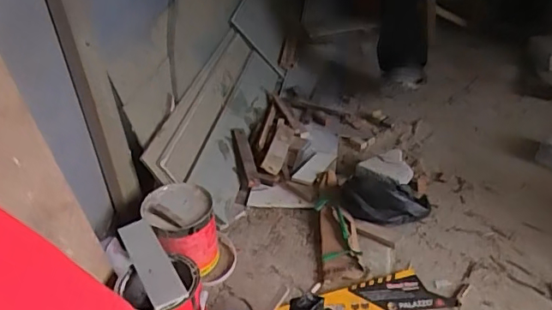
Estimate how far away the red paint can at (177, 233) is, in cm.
114.5
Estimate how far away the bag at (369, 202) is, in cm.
125.0
